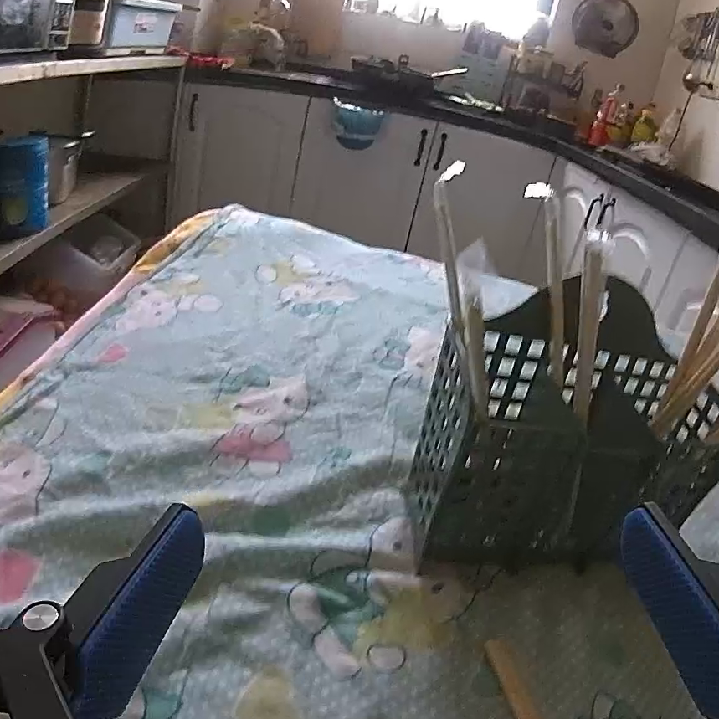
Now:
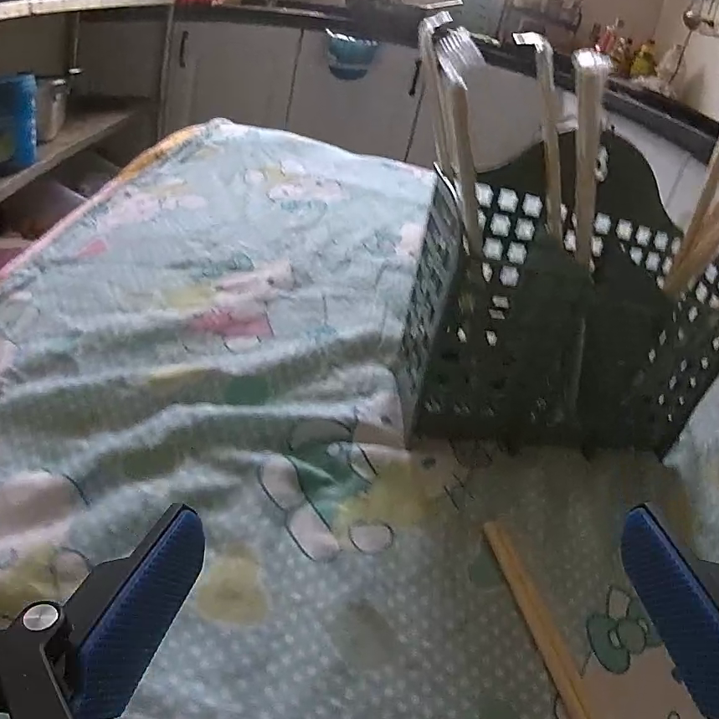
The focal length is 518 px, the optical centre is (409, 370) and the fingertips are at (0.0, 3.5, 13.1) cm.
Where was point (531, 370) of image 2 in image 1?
[531, 505]
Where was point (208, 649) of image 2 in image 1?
out of view
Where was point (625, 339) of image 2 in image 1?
[617, 477]
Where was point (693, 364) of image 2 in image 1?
[681, 488]
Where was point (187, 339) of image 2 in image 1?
[211, 462]
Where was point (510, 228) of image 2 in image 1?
[515, 369]
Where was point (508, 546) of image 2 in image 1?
[506, 661]
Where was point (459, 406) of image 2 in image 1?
[465, 537]
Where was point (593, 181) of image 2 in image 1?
[595, 325]
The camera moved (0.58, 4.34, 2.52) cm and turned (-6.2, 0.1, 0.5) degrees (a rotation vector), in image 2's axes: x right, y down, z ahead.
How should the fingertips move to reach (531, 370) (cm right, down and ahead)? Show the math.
In image 1: (531, 505)
Lens distortion: too large to triangulate
Depth ≈ 24.1 cm
Right of the camera = (x - centre x) · depth / focal length = (531 - 409) · 24.1 / 518 = 5.7 cm
Down from the camera = (y - centre y) · depth / focal length = (370 - 370) · 24.1 / 518 = 0.0 cm
From the fingertips = (right, down, depth) - fingertips = (5.7, 0.0, 24.1) - (0.0, 3.5, 13.1) = (5.7, -3.5, 11.0) cm
Is that point where the fingertips would close? no
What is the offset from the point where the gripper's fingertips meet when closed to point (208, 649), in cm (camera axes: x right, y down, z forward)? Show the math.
In image 1: out of view, so can't triangulate
Depth ≈ 15.3 cm
Right of the camera ≈ -7.0 cm
Down from the camera ≈ 9.8 cm
From the fingertips = (right, down, depth) - fingertips = (-7.0, 9.8, 15.3) - (0.0, 3.5, 13.1) = (-7.0, 6.3, 2.2) cm
Is that point where the fingertips would close? no
